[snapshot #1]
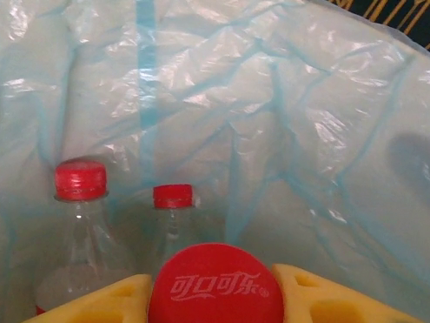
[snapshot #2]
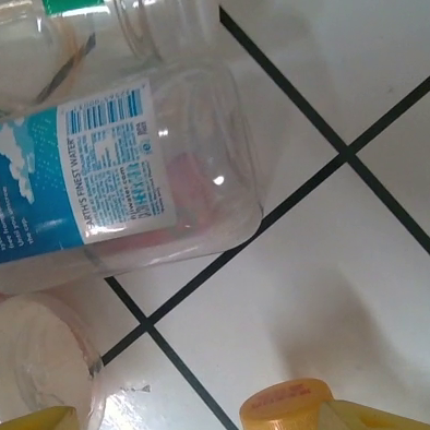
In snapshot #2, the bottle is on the left.
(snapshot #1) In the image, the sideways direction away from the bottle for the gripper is right.
